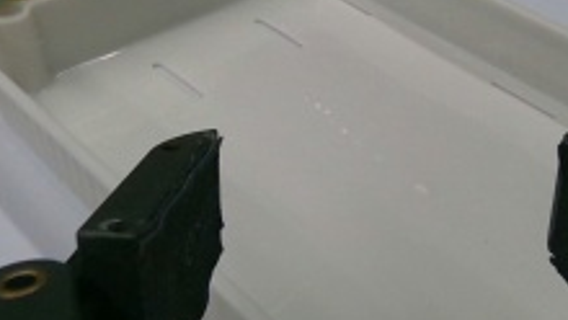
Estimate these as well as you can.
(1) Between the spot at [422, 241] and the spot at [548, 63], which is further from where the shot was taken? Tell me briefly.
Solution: The spot at [548, 63] sits farther back.
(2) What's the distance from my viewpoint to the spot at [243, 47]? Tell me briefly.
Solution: Looks like 28.5 centimeters.
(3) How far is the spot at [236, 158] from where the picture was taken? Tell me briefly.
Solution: The depth is 23.1 centimeters.
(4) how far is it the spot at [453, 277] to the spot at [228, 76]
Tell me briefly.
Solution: Looks like 13.9 centimeters.
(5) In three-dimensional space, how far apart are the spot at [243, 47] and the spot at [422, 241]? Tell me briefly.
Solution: ~13.8 centimeters
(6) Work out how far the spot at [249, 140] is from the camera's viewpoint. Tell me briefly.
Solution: Its depth is about 23.9 centimeters.
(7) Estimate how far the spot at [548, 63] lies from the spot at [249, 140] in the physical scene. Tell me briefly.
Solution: Close to 15.1 centimeters.
